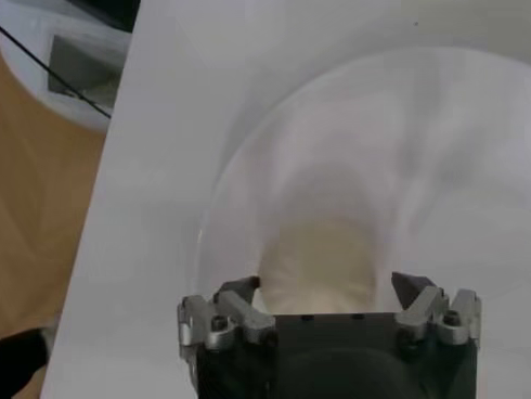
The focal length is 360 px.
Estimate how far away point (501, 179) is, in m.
0.254
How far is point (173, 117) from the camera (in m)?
0.264
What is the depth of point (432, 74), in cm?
23.9
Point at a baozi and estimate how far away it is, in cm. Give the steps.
Location: (316, 266)
Edges: (260, 267), (375, 267)
Apparent size = 375 - 260 = 115 px
Real size ~ 8.5 cm
Depth = focal length * real size / apparent size = 360 * 8.5 / 115 = 26.6 cm
